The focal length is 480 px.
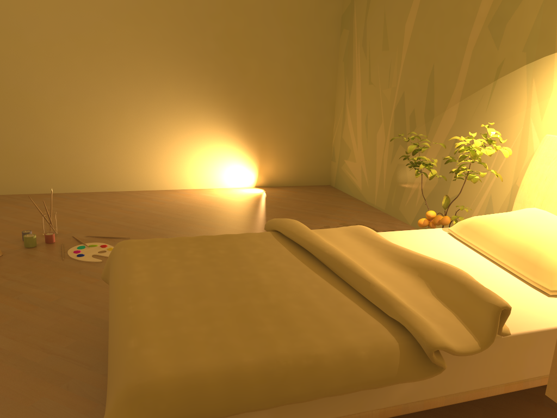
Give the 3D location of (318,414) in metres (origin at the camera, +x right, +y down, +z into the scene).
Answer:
(0.11, 0.57, 1.33)

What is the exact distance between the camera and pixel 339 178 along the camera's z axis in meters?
5.25

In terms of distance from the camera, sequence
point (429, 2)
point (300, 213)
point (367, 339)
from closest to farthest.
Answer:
point (367, 339) → point (429, 2) → point (300, 213)

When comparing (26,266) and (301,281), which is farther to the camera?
(26,266)

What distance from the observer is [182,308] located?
1485mm

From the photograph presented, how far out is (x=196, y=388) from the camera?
44.9 inches

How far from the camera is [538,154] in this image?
2.65m

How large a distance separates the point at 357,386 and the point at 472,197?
2.41 meters

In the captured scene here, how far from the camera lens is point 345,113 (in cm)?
504

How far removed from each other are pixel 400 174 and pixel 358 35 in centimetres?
154

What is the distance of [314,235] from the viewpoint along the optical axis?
204 centimetres

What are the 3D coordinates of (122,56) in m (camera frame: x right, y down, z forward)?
(-1.44, -1.41, 4.46)

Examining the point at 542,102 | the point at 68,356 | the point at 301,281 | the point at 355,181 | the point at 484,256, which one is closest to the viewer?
the point at 301,281

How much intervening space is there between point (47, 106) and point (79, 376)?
326 cm

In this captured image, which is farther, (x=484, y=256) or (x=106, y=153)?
(x=106, y=153)

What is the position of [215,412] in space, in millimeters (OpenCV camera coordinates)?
(-149, 478, 1135)

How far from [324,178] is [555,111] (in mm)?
2963

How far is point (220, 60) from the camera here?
475 centimetres

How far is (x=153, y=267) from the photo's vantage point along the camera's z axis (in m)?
1.80

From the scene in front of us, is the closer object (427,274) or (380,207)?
(427,274)

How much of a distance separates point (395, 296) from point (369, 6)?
3712 mm

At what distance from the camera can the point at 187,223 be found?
12.5 ft

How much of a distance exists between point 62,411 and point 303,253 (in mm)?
1048
